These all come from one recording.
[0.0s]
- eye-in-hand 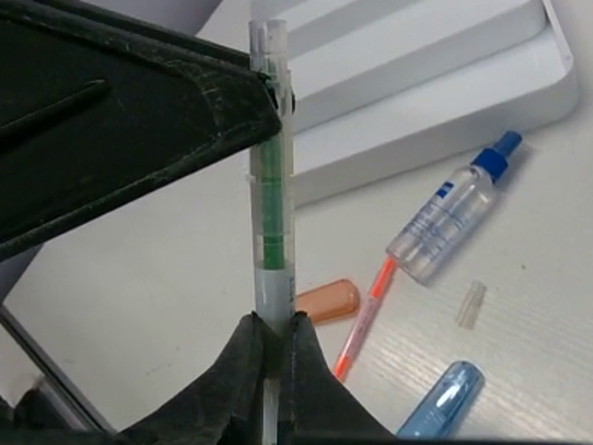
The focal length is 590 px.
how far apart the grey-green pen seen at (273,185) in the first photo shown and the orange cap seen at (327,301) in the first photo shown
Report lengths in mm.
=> 322 millimetres.
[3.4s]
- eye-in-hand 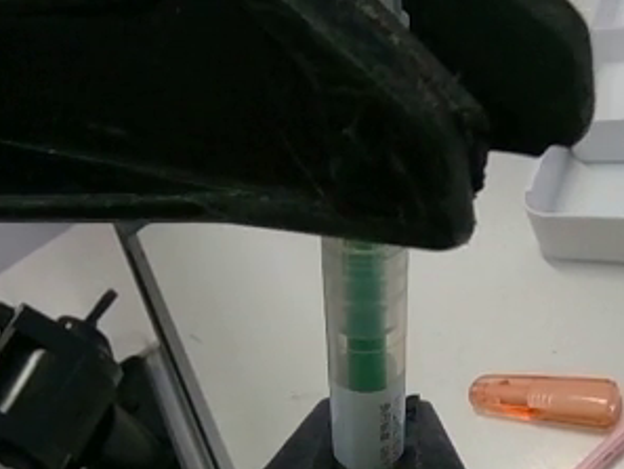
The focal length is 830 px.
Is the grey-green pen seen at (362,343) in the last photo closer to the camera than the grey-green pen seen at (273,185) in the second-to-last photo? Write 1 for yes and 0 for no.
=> 1
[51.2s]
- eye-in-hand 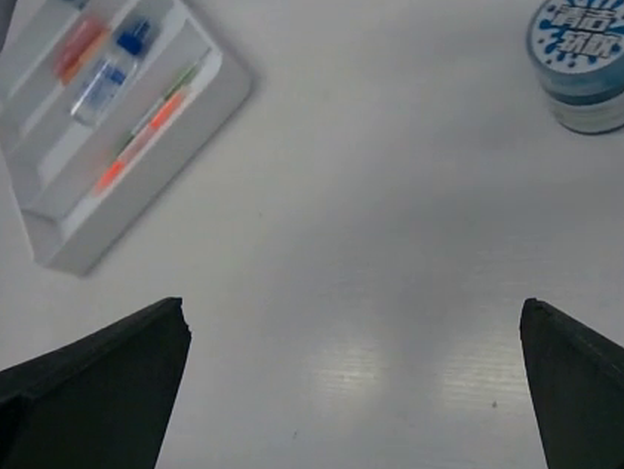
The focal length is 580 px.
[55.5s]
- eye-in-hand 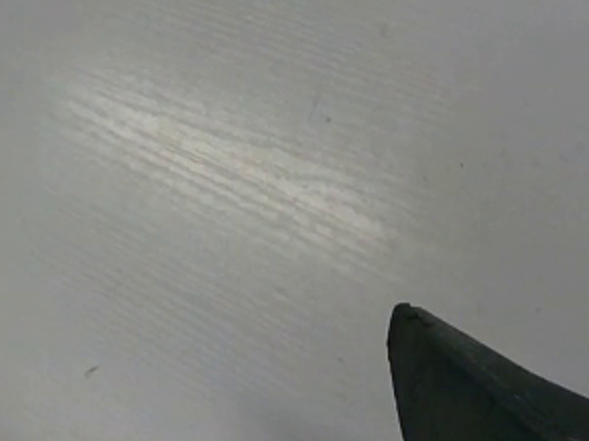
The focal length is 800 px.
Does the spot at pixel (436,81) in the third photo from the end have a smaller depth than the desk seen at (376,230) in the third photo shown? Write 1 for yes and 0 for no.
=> 1
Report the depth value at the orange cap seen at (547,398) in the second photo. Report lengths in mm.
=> 432 millimetres.
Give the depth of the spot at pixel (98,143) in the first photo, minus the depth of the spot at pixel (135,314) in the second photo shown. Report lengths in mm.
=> -517 millimetres.
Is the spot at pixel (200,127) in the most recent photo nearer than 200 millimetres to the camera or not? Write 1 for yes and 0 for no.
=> 0
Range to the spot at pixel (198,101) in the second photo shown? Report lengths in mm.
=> 86 millimetres.
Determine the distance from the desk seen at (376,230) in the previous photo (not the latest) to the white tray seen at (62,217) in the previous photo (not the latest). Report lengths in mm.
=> 373 millimetres.
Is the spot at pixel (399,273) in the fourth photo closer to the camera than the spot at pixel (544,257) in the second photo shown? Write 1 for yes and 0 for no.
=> 1
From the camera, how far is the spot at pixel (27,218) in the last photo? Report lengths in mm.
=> 325 millimetres.
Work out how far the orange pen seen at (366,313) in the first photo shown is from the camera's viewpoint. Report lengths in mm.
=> 432 millimetres.
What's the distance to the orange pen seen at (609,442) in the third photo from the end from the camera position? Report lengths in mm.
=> 405 millimetres.
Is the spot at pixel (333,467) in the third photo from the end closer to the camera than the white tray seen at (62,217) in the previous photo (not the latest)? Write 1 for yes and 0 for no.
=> 1
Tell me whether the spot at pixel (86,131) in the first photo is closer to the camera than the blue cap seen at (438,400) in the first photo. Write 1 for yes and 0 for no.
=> 1
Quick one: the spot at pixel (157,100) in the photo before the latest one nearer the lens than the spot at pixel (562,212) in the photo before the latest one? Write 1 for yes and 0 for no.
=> 0
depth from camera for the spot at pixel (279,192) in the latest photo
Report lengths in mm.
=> 305 millimetres.
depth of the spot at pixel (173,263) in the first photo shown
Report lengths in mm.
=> 565 millimetres.
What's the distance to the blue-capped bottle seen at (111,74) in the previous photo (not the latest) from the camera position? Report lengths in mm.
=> 634 millimetres.
